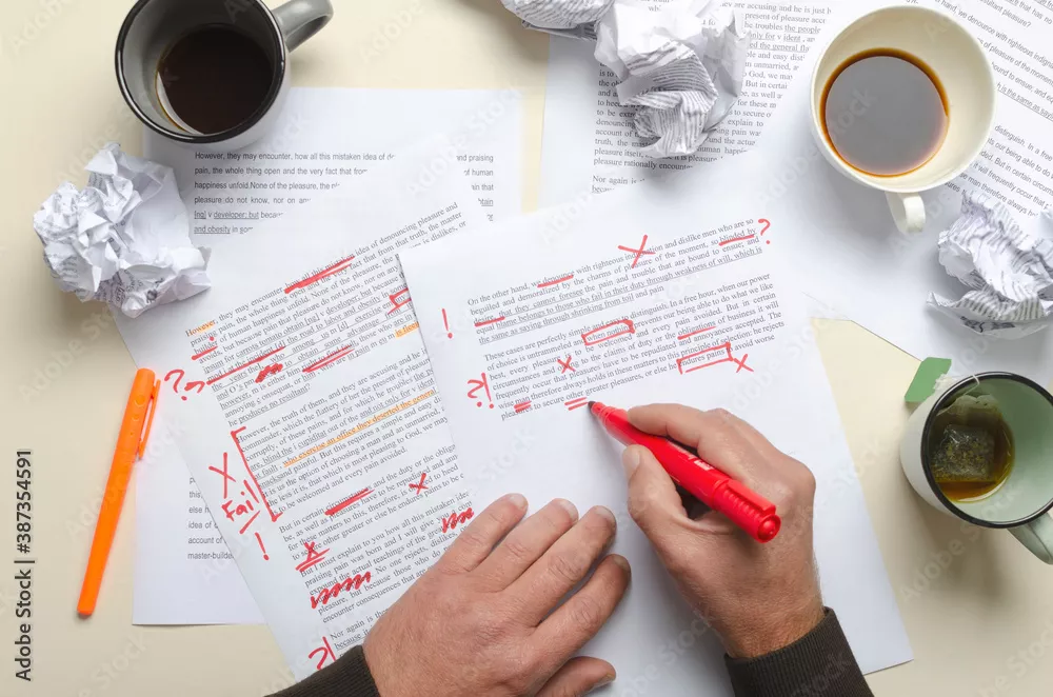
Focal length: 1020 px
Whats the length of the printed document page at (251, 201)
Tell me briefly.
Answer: 32.9 centimeters.
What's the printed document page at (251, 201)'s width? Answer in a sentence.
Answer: My estimate is 21.2 centimeters.
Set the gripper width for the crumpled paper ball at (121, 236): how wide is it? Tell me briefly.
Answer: Somewhere near 8.4 centimeters.
